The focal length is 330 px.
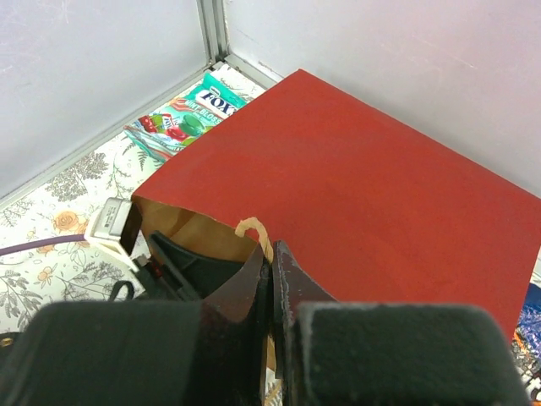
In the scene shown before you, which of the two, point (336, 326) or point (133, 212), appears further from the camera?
point (133, 212)

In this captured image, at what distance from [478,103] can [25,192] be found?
582mm

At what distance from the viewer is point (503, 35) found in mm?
297

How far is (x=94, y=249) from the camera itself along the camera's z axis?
40.9 cm

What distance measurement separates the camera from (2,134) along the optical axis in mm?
432

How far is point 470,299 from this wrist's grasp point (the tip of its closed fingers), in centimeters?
15.7

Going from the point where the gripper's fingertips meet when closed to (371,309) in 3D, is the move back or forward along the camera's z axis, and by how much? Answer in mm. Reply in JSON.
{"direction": "back", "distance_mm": 115}

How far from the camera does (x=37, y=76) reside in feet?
1.377

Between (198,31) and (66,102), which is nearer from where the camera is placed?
(66,102)

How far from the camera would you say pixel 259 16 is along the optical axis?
19.57 inches

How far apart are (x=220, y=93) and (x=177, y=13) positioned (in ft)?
0.461

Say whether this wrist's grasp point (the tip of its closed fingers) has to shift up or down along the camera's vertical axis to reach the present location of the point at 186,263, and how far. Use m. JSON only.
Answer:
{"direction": "down", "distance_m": 0.025}

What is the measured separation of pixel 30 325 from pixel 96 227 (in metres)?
0.265

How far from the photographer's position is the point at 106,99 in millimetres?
513

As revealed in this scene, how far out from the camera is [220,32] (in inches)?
22.68

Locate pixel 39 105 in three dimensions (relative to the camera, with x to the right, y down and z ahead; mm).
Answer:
(-317, -137, 442)

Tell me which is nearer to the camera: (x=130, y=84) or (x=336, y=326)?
(x=336, y=326)

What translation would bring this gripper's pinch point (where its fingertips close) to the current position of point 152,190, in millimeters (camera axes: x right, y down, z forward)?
(-96, -31, 113)

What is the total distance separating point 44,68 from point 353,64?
1.316ft

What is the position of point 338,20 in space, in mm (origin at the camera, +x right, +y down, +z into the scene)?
(81, -230, 406)

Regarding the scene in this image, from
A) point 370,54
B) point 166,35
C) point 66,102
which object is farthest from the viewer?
point 166,35

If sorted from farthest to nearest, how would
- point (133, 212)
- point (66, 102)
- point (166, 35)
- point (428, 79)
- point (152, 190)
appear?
point (166, 35), point (66, 102), point (428, 79), point (133, 212), point (152, 190)

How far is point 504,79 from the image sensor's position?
0.321m

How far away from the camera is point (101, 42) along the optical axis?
1.484ft

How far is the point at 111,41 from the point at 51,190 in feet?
0.737

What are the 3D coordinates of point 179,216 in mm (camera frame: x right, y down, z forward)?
(-79, 9, 280)

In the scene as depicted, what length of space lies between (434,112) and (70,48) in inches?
18.55
